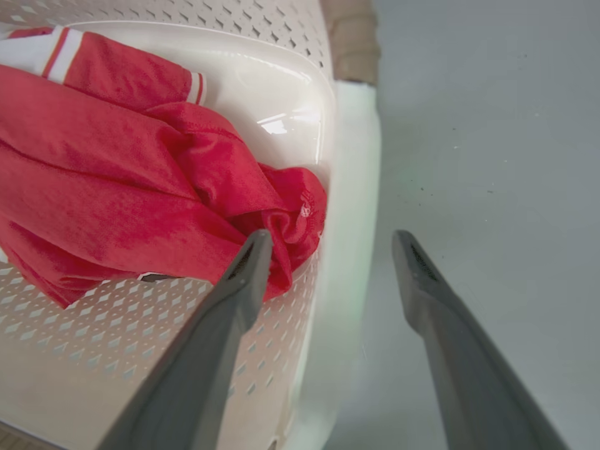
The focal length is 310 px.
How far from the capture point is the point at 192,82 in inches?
8.65

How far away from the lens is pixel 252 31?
199 millimetres

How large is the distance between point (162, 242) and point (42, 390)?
103 millimetres

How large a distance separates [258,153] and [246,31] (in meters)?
0.080

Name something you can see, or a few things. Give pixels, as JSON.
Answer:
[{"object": "white side handle", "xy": [357, 175]}]

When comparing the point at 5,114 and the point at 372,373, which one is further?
the point at 372,373

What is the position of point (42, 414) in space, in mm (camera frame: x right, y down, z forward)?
(-133, 98, 165)

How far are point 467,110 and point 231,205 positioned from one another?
0.171 metres

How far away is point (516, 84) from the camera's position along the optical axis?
184mm

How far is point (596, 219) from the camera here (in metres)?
0.193

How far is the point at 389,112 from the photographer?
210 mm

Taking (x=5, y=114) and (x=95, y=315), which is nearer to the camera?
(x=5, y=114)

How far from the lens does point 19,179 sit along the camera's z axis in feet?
0.595

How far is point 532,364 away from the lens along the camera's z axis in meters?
0.227

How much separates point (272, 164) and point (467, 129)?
14.0cm

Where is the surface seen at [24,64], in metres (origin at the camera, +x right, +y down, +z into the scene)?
(-0.161, -0.094, 0.185)

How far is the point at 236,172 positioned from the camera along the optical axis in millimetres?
214
